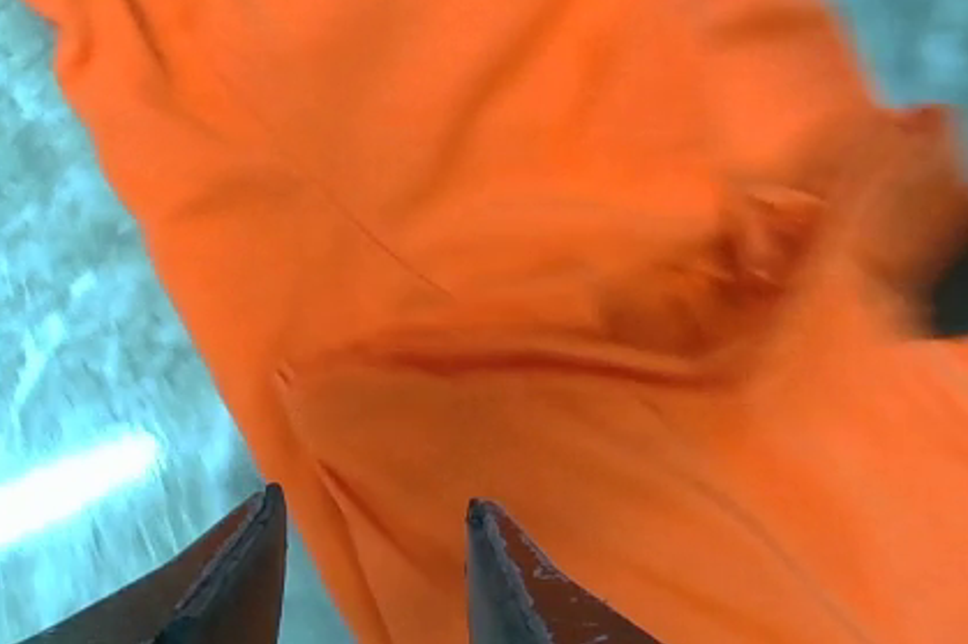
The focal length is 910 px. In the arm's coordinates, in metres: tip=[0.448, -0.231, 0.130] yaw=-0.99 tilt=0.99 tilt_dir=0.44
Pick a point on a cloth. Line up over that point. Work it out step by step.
Cloth: at (523, 190)
Spot straight below the gripper: (312, 506)
Offset right in the picture ≈ 0.059 m
Offset up in the picture ≈ 0.093 m
Picture right, in the arm's axes = (cos(yaw), sin(yaw)) = (cos(-0.99), sin(-0.99)) = (0.549, -0.836)
Picture up, in the arm's axes = (-sin(yaw), cos(yaw)) = (0.836, 0.549)
Move = offset right * picture right + offset up * picture up = 0.059 * (0.549, -0.836) + 0.093 * (0.836, 0.549) = (0.110, 0.002) m
Target = tip + move = (0.448, -0.231) + (0.110, 0.002) = (0.558, -0.229) m
Length of the move = sqrt(0.110^2 + 0.002^2) = 0.110 m
Lined up before moving (within 0.02 m)? 0.110 >= 0.02, so no
